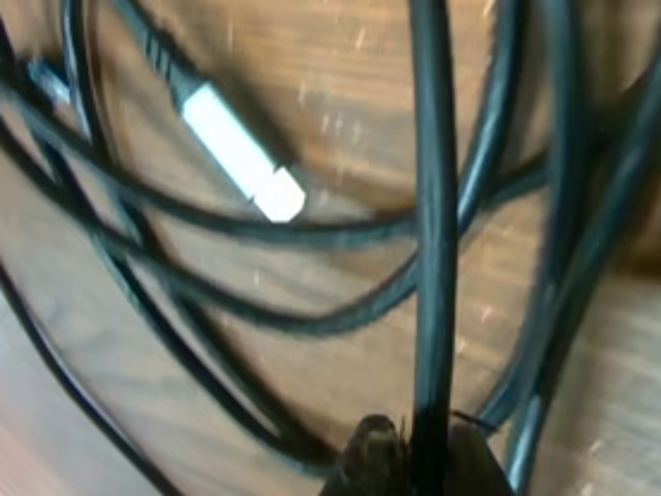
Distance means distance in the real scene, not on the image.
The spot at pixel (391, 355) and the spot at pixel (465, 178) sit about 0.05m from each other.
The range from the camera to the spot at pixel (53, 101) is 0.21m.
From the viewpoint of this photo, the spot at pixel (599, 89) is 0.09m away.
